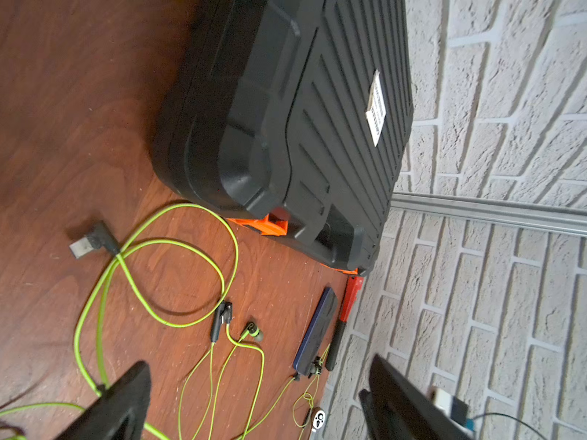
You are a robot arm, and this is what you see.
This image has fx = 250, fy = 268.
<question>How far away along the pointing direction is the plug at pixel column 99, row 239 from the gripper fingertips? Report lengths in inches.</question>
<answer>2.3 in</answer>
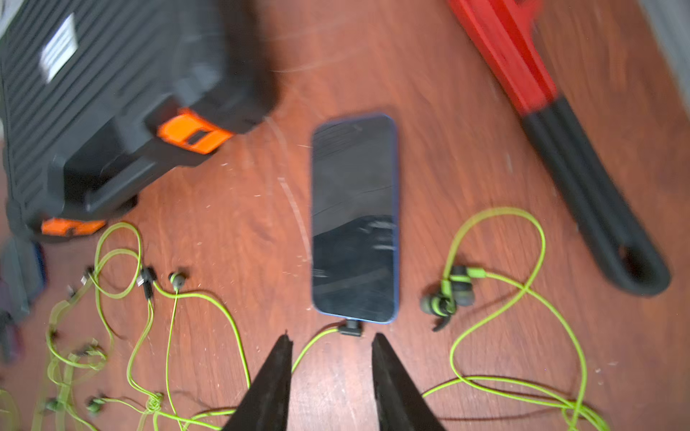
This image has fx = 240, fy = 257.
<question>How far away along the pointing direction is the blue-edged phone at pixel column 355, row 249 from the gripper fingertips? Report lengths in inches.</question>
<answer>3.8 in</answer>
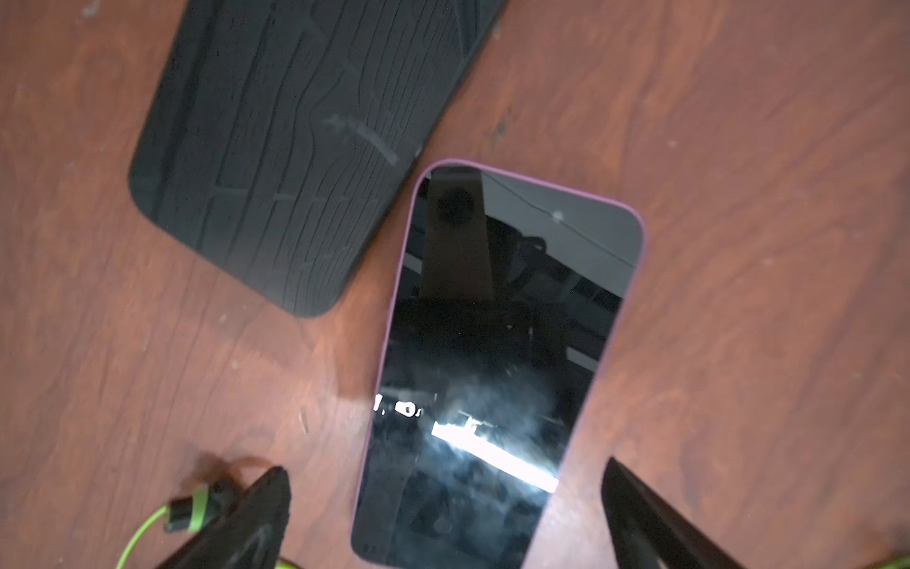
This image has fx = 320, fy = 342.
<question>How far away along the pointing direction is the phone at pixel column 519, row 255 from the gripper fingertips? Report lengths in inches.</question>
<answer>1.4 in</answer>
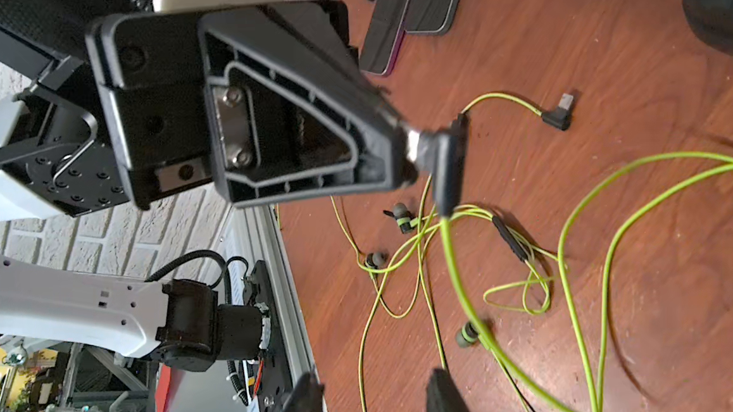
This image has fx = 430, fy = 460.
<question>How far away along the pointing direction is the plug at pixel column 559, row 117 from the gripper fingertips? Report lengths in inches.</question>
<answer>7.5 in</answer>
